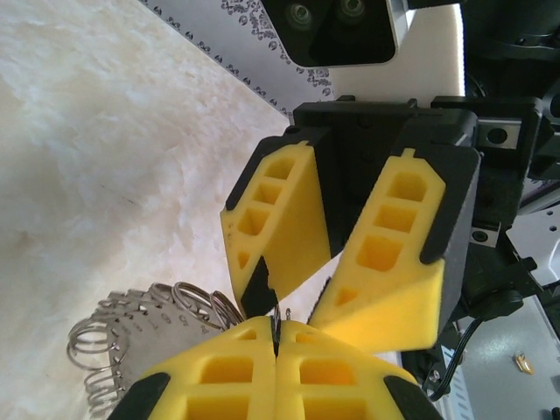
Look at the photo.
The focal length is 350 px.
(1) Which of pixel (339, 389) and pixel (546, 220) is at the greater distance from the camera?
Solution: pixel (546, 220)
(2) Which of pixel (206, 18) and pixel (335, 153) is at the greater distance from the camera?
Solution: pixel (206, 18)
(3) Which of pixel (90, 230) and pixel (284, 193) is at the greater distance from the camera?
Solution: pixel (90, 230)
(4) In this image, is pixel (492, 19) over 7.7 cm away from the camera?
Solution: Yes
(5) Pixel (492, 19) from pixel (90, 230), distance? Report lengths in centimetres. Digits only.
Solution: 26.5
